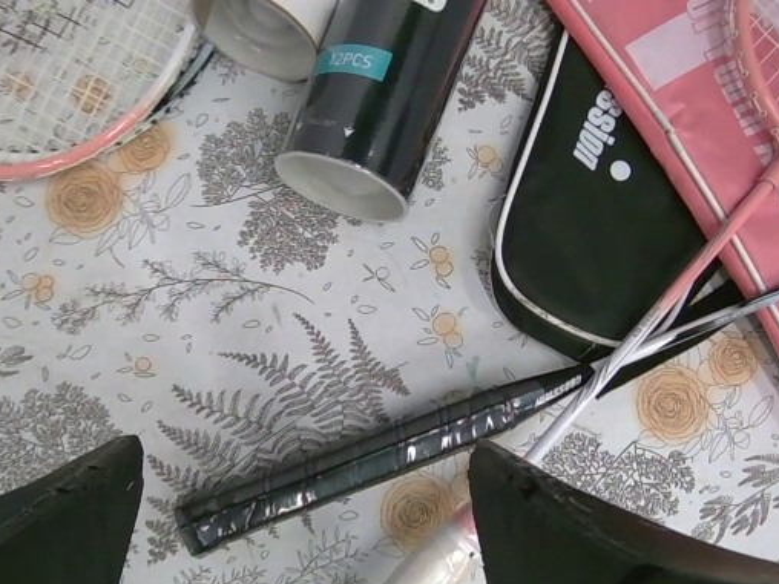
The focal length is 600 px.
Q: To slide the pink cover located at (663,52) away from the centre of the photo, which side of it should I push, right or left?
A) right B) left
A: B
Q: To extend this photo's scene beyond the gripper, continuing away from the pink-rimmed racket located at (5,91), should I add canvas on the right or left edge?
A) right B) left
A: A
